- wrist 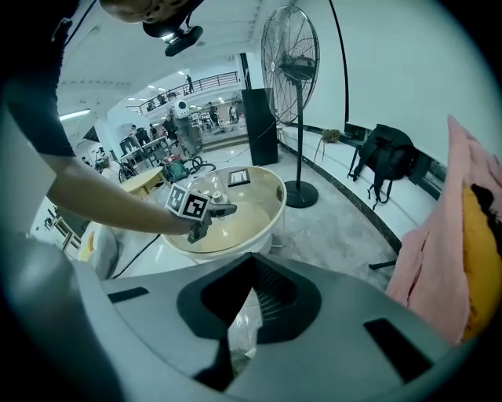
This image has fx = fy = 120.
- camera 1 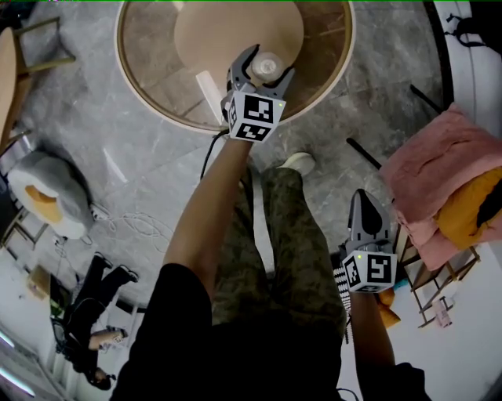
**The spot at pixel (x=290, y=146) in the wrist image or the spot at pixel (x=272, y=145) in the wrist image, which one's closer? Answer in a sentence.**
It looks like the spot at pixel (x=272, y=145) in the wrist image is nearer.

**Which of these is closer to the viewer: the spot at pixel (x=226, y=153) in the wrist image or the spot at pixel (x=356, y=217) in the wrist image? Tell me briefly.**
The spot at pixel (x=356, y=217) in the wrist image.

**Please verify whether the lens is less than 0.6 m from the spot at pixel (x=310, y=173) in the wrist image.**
no

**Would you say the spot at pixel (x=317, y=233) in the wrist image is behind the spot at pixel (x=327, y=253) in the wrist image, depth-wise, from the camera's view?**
yes

